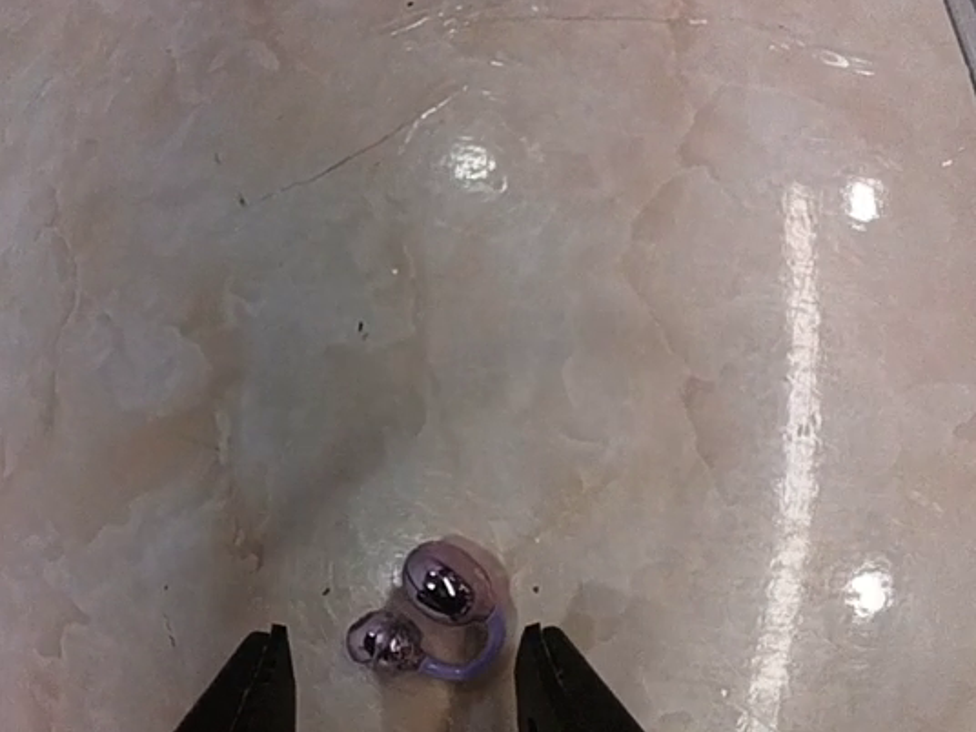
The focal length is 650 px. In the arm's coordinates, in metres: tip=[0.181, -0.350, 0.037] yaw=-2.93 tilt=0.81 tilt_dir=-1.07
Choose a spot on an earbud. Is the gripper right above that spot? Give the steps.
Earbud: pixel (448, 585)
Spot straight below the gripper: (444, 633)
Error right in the image ≈ 0.002 m
Error up in the image ≈ 0.011 m
Image right, in the arm's axes = (cos(yaw), sin(yaw)) = (cos(-2.93), sin(-2.93)) = (-0.978, -0.210)
Image up, in the arm's axes = (-sin(yaw), cos(yaw)) = (0.210, -0.978)
Move = error right × image right + error up × image up = 0.002 × (-0.978, -0.210) + 0.011 × (0.210, -0.978) = (0.000, -0.011) m
Goal = tip + move = (0.181, -0.350) + (0.000, -0.011) = (0.181, -0.361) m
Distance to move = √(0.000² + (-0.011)²) = 0.011 m
Lined up (within 0.02 m)? 0.011 < 0.02, so yes
